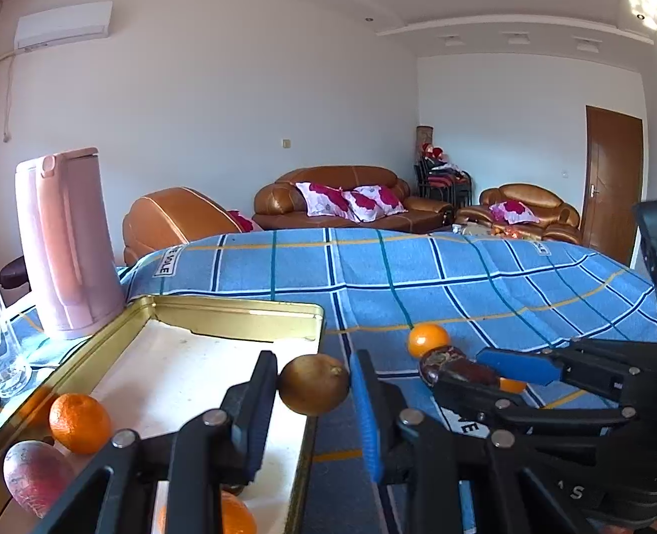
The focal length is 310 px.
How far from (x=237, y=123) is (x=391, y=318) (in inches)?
102.55

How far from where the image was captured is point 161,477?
2.26 inches

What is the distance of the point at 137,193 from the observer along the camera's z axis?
1.973 m

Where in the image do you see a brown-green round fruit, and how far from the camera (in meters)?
[313, 384], 0.107 meters

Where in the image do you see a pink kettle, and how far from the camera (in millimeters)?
(66, 245), 217 millimeters

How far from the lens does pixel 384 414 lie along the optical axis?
0.258ft

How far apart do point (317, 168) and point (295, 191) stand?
20.21 inches

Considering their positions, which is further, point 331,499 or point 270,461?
point 270,461

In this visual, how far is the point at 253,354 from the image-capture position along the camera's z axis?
268 millimetres

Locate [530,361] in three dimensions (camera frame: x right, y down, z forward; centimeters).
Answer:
(11.9, 5.3, 14.4)

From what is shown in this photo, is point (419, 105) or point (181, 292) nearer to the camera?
point (181, 292)

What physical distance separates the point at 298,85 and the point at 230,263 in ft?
9.716

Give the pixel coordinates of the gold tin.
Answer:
(231, 313)

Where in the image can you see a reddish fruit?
[35, 476]

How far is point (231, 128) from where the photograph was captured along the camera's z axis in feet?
7.825

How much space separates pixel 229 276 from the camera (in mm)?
389

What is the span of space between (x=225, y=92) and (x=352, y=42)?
6.124ft

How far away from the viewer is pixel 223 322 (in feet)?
0.932

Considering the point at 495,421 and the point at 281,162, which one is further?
the point at 281,162

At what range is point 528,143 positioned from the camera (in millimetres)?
3210

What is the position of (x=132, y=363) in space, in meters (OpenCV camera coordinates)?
(-0.183, 0.088, 0.233)
